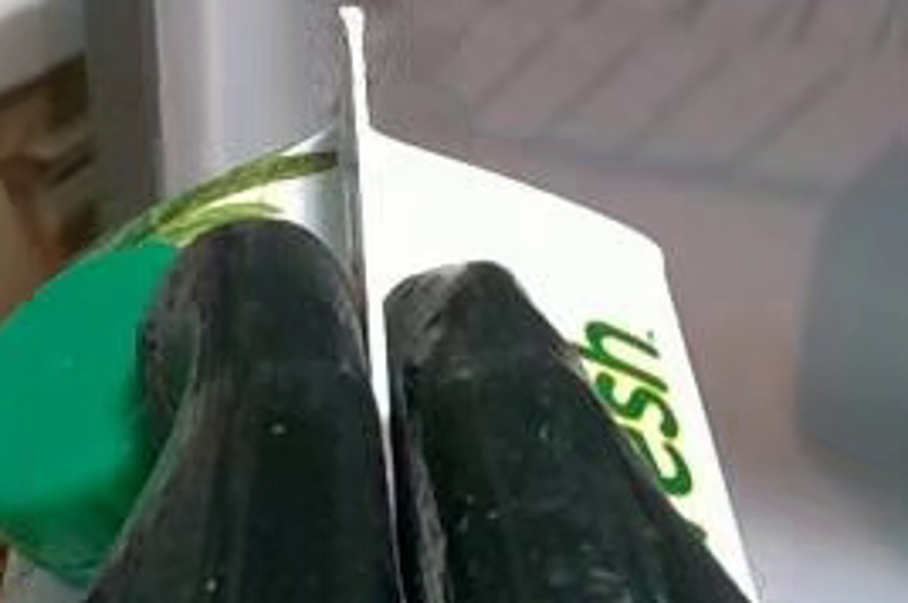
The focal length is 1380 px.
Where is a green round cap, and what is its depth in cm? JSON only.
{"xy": [52, 448], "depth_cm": 10.4}
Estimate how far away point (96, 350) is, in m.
0.111
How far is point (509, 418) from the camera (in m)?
0.073
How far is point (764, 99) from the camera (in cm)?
46.0
